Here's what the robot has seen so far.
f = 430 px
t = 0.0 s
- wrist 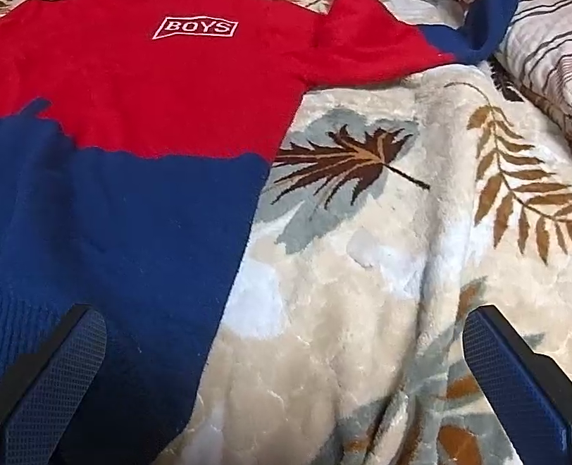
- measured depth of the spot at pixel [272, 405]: 193mm
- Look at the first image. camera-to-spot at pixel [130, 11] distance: 438mm
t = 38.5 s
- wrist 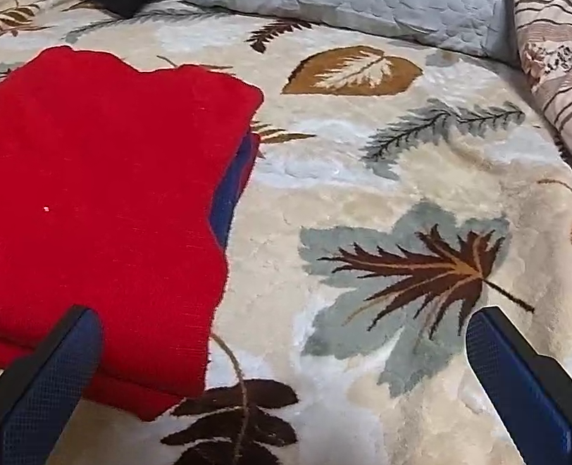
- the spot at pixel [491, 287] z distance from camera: 238mm
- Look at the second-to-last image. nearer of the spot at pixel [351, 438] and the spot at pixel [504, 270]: the spot at pixel [351, 438]
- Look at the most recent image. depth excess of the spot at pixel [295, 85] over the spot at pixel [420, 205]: 109mm
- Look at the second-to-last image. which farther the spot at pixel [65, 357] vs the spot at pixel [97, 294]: the spot at pixel [97, 294]
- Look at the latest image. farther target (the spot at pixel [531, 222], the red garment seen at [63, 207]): the spot at pixel [531, 222]
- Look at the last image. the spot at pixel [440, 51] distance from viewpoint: 518mm
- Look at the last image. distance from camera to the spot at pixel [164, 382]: 152mm
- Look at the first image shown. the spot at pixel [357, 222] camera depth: 249mm
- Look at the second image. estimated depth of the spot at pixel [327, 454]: 169mm
